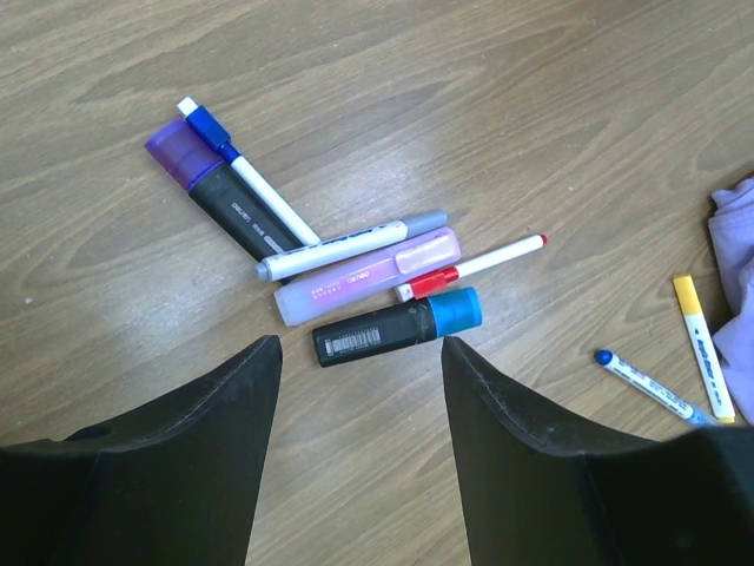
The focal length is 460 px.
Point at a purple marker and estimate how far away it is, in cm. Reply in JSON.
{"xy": [370, 274], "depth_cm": 27.5}
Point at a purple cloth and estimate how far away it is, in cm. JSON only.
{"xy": [732, 224], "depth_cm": 34.0}
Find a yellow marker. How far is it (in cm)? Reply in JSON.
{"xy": [698, 329], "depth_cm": 34.8}
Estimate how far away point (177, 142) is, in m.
0.246
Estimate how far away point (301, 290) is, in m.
0.265
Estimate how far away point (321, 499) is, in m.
0.281
